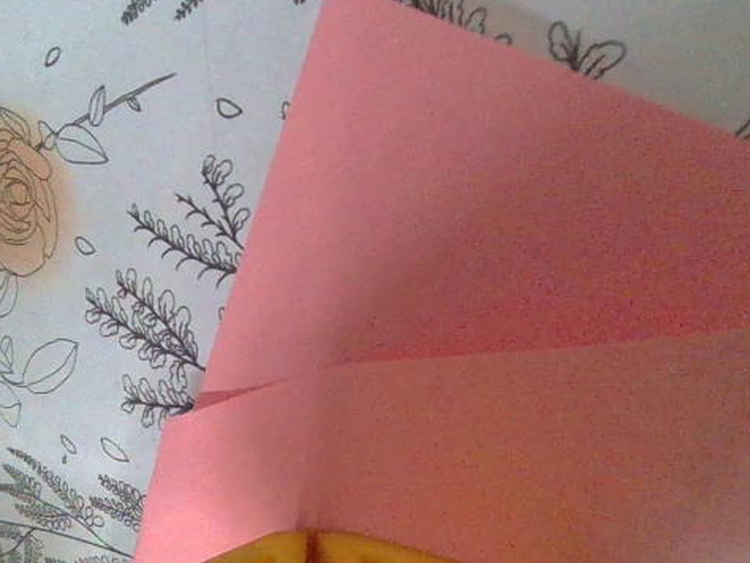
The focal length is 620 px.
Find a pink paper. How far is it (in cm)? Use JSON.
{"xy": [469, 196], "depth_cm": 6.8}
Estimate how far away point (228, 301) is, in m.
0.090
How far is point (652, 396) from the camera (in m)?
0.063
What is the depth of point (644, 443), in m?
0.064
